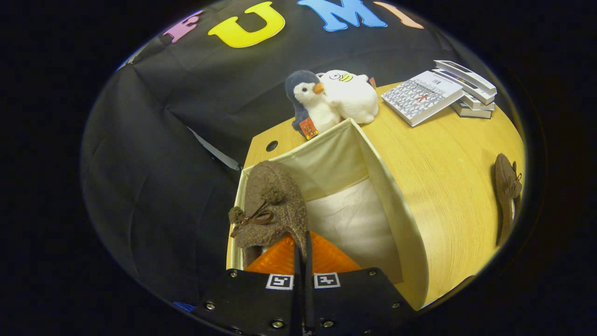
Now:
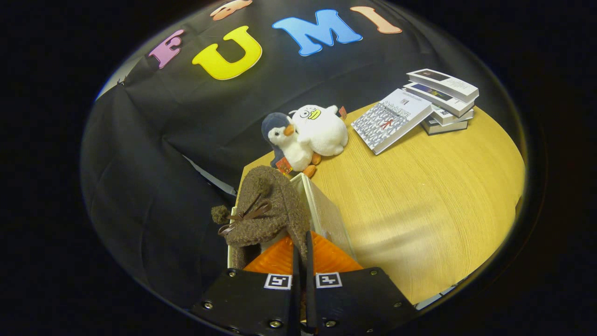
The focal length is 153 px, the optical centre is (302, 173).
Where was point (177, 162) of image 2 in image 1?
[178, 133]
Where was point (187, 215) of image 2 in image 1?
[184, 191]
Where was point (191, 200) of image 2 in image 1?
[191, 174]
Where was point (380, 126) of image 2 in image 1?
[415, 99]
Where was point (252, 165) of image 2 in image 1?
[263, 138]
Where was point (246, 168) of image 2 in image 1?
[255, 139]
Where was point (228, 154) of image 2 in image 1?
[236, 122]
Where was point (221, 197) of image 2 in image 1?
[223, 170]
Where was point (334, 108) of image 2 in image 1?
[364, 77]
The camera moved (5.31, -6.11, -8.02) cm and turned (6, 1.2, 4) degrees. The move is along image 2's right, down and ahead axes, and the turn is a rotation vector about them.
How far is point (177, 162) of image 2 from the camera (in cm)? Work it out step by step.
Same point in image 1: (178, 133)
Lens distortion: too large to triangulate
Depth by eye ≈ 68.1 cm
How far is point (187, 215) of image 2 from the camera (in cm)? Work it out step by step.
Same point in image 1: (184, 191)
Lens distortion: too large to triangulate
Depth by eye ≈ 62.3 cm
